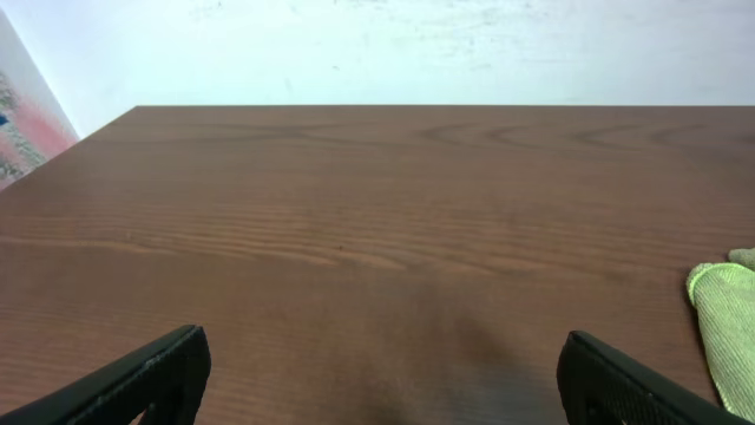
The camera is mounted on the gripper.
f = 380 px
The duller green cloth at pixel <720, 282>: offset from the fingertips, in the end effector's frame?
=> It's 245 millimetres right, 93 millimetres down and 154 millimetres forward in the gripper's frame.
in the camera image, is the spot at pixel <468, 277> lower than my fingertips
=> No.
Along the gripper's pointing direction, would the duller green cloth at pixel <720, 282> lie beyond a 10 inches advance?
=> No
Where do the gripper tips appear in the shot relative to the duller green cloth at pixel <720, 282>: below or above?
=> In the shot, the gripper tips are below the duller green cloth at pixel <720, 282>.
